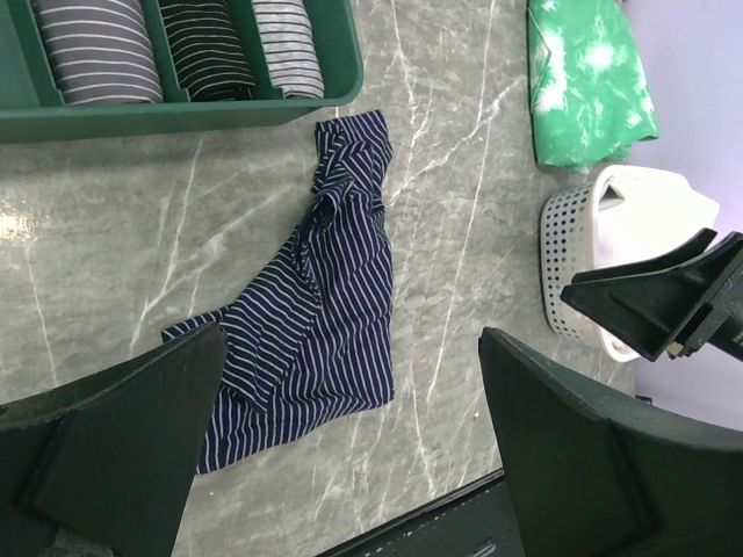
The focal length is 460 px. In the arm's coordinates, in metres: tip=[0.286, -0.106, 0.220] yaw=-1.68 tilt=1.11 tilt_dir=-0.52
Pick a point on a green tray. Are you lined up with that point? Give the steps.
Green tray: at (35, 115)
Spot straight below the gripper: (172, 323)
Gap right in the image ≈ -0.086 m
Gap up in the image ≈ 0.094 m
Image right, in the arm's axes = (cos(yaw), sin(yaw)) = (cos(-1.68), sin(-1.68)) = (-0.109, -0.994)
Image up, in the arm's axes = (-sin(yaw), cos(yaw)) = (0.994, -0.109)
Move = gap right × image right + gap up × image up = -0.086 × (-0.109, -0.994) + 0.094 × (0.994, -0.109) = (0.103, 0.075) m
New position = tip + move = (0.286, -0.106) + (0.103, 0.075) = (0.389, -0.031) m
Length of the move = √(0.103² + 0.075²) = 0.127 m
Lined up (within 0.02 m)? 0.127 ≥ 0.02, so no
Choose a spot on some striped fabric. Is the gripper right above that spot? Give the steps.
Striped fabric: at (308, 364)
Spot straight below the gripper: (172, 323)
Gap right in the image ≈ 0.096 m
Gap up in the image ≈ -0.031 m
Image right, in the arm's axes = (cos(yaw), sin(yaw)) = (cos(-1.68), sin(-1.68)) = (-0.109, -0.994)
Image up, in the arm's axes = (-sin(yaw), cos(yaw)) = (0.994, -0.109)
Move = gap right × image right + gap up × image up = 0.096 × (-0.109, -0.994) + (-0.031) × (0.994, -0.109) = (-0.041, -0.092) m
New position = tip + move = (0.286, -0.106) + (-0.041, -0.092) = (0.245, -0.198) m
Length of the move = √((-0.041)² + (-0.092)²) = 0.101 m
Lined up (within 0.02 m)? 0.101 ≥ 0.02, so no
